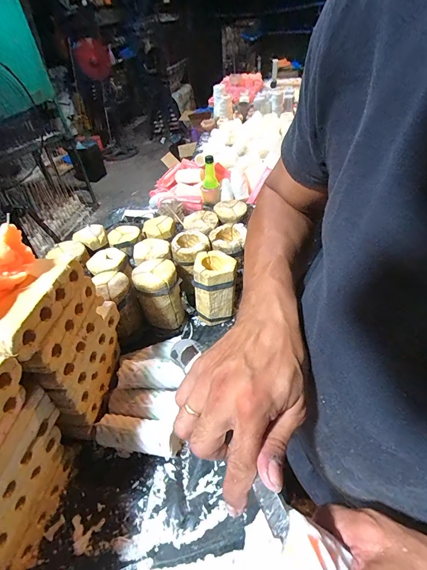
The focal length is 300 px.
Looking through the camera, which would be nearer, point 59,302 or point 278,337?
point 278,337

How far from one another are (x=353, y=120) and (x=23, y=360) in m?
0.402

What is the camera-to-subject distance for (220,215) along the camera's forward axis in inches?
29.55

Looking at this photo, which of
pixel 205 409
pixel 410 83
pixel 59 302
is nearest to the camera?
pixel 410 83

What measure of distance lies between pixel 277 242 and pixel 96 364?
0.373 m

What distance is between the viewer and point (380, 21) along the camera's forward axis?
0.176 meters

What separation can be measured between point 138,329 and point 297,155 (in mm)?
505

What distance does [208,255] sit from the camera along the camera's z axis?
64.9 centimetres

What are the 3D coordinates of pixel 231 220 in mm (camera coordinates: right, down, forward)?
(46, -162, 741)

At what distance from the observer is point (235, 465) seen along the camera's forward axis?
213 millimetres

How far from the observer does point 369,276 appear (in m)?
0.194

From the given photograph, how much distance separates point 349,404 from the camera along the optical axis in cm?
22.2

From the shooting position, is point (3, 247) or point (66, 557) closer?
point (3, 247)

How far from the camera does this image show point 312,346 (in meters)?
0.251

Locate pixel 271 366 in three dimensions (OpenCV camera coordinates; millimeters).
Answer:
(45, 63, 229)

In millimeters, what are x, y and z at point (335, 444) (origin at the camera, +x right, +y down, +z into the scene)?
(100, 129, 241)

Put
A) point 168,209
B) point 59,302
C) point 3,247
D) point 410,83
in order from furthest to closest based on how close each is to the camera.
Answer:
point 168,209
point 59,302
point 3,247
point 410,83

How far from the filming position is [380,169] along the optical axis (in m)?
0.184

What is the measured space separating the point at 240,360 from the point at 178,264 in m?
0.462

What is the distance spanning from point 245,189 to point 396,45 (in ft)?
3.014

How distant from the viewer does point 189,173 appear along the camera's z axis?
120.8 centimetres

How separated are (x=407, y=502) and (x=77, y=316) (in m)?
0.430

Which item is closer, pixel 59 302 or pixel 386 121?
pixel 386 121
